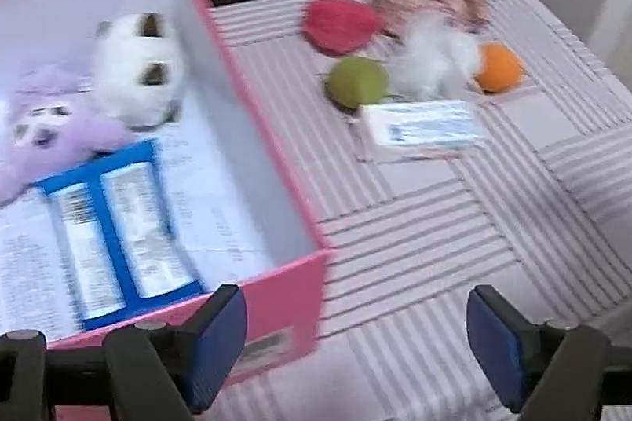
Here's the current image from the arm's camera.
**Question:** Someone named the side of the green sponge that the blue pack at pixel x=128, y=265 is on and got it wrong. Which side did they name, left or right?
**Answer:** Right

**Question:** Putting the green sponge and the blue pack in a lunchbox without changing their sideways order in the image, on which side does the green sponge end up: right or left?
**Answer:** Right

